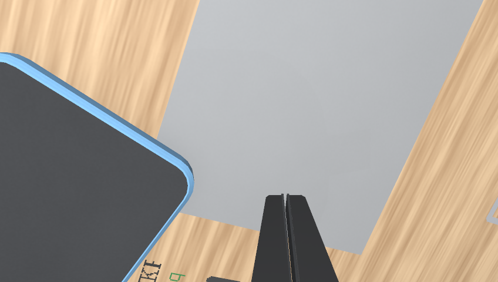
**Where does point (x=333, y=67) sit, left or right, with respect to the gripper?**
right

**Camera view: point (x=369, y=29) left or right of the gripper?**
right

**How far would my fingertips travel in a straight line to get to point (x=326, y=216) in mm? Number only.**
32

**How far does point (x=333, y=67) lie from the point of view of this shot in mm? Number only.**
112

